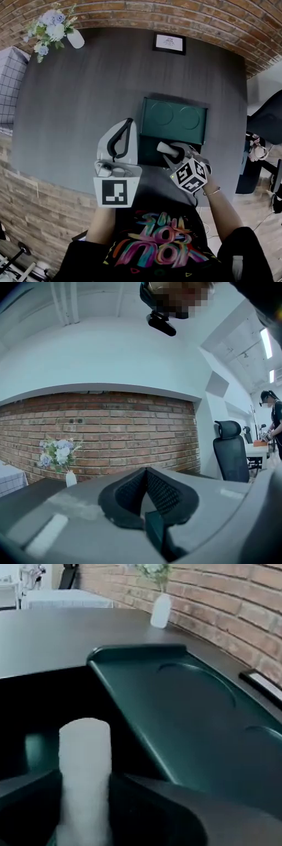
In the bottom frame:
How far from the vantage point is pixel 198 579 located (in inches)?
21.20

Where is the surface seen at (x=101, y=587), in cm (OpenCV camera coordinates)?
(-26.0, -93.5, 110.6)

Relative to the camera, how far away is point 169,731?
11.5cm

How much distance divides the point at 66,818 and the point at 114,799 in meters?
0.031

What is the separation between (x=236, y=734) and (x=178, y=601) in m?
0.684

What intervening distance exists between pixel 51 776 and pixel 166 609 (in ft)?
2.048

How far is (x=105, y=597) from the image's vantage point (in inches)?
42.84

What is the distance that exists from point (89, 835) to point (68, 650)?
1.048 ft

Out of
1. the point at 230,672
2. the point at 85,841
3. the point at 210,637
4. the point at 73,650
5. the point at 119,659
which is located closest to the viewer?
the point at 85,841

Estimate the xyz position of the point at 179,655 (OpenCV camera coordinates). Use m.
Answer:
(0.051, -0.062, 0.214)

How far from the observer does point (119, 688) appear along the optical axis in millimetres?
135

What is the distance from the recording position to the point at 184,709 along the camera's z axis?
0.451 feet

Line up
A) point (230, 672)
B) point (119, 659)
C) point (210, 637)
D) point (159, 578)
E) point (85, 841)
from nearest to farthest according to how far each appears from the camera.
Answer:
point (85, 841)
point (119, 659)
point (230, 672)
point (159, 578)
point (210, 637)

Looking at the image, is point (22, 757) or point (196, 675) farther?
point (196, 675)

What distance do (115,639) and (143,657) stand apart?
257mm

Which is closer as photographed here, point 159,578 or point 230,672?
point 230,672

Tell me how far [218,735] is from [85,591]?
1.704 metres

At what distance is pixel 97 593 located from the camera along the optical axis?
3.923ft

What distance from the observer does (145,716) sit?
0.119 metres

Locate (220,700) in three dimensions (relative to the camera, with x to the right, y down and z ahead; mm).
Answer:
(77, -3, 161)

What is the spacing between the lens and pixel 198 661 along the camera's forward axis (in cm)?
21.5

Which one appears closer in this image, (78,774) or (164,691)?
(78,774)

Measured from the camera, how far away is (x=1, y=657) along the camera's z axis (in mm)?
228
